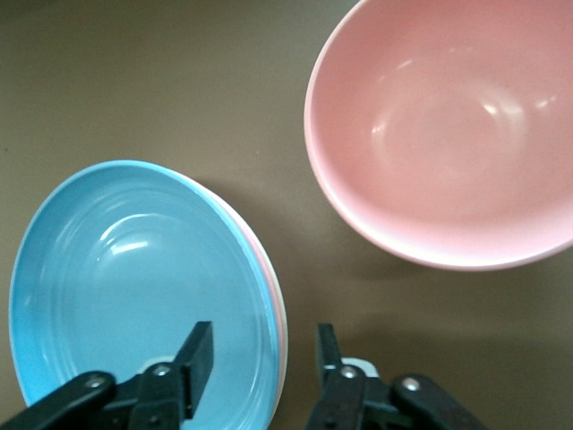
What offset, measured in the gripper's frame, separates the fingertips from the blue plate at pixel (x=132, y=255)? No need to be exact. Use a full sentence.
For the tool tip to get to the blue plate at pixel (x=132, y=255), move it 9 cm to the left, 2 cm up and 7 cm forward.
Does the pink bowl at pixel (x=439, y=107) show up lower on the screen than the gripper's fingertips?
No.
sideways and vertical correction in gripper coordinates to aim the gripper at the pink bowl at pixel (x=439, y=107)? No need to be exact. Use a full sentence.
To center the pink bowl at pixel (x=439, y=107) on the tool axis, the gripper moves 9 cm to the right and 12 cm up.
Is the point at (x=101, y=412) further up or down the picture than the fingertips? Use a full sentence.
The point at (x=101, y=412) is further down in the picture.
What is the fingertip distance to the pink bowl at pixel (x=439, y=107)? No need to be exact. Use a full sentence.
The Euclidean distance from the gripper fingertips to the pink bowl at pixel (x=439, y=107) is 16 cm.
